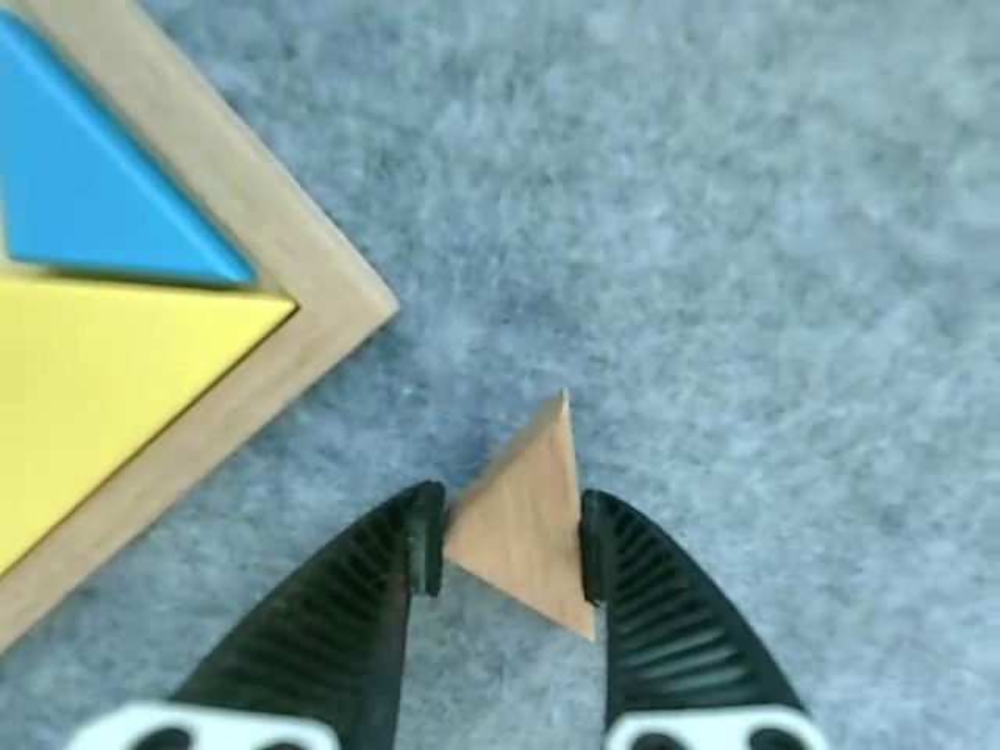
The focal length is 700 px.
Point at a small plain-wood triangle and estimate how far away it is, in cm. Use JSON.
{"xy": [516, 522], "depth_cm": 11.1}
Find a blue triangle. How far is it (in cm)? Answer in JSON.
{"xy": [88, 202], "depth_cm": 10.2}
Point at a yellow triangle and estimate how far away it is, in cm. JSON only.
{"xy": [105, 360], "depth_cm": 10.8}
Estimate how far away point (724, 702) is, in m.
0.08
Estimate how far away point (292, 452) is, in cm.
12.3
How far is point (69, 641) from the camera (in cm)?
13.3
